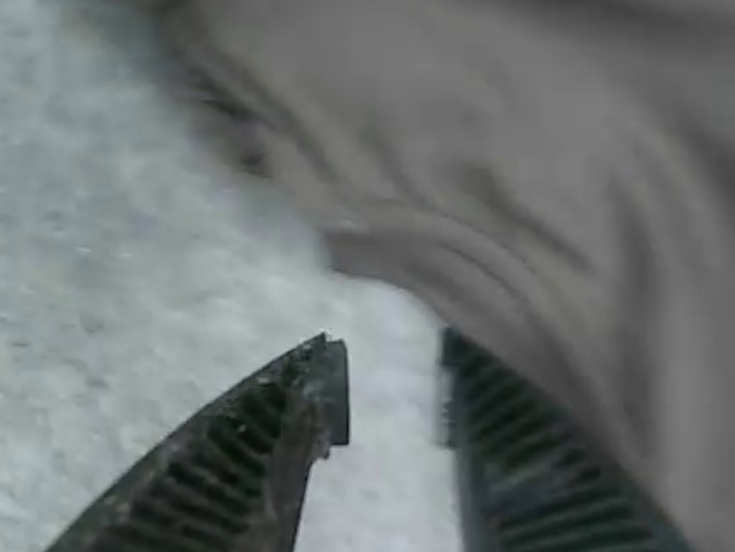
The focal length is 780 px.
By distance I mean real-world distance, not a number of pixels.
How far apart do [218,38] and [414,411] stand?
101mm

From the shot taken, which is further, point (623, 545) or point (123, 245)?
point (123, 245)

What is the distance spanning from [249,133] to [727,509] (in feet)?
0.495

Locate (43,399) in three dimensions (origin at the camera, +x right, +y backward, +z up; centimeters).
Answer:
(-7.9, -19.7, -3.0)

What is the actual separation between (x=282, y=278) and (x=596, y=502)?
107 millimetres

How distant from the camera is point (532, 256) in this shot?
17.9 cm

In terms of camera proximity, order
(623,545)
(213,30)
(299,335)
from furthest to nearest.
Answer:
(299,335)
(213,30)
(623,545)

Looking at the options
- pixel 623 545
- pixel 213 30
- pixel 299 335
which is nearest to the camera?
pixel 623 545

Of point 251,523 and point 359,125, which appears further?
point 359,125

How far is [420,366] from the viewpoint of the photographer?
195 mm

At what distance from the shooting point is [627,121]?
17.2 cm

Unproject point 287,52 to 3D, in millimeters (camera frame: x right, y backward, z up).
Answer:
(-17, -166, 47)

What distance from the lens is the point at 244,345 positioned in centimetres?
19.2

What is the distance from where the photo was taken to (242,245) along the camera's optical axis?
184 millimetres

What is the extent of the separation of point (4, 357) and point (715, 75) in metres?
0.176

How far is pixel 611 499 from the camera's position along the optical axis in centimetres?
9.4

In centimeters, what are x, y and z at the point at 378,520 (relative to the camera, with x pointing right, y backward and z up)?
(0.3, -21.1, -6.5)

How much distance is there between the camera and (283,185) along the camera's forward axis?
176 mm

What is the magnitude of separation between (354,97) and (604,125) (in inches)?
2.20

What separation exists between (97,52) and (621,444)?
0.499 feet

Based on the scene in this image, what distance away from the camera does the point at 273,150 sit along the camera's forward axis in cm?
17.1

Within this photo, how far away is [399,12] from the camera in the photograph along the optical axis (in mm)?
165

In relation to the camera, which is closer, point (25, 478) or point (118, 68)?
point (118, 68)
